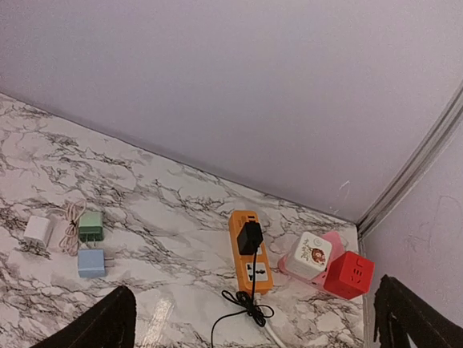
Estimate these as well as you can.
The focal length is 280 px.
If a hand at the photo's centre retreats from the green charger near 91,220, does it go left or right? Right.
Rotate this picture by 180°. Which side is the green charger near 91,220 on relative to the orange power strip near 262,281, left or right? Right.
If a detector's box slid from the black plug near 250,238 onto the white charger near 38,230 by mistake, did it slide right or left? Left.
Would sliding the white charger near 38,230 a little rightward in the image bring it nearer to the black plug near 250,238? Yes.
